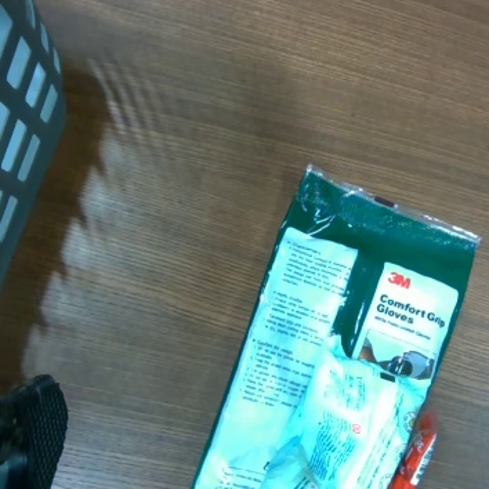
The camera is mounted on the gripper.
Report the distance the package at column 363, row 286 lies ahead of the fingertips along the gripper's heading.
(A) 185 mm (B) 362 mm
A
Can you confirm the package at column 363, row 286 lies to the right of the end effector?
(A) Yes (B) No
A
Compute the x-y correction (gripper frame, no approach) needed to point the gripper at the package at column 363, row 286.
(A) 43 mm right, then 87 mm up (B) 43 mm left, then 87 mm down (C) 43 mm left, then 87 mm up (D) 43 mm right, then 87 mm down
D
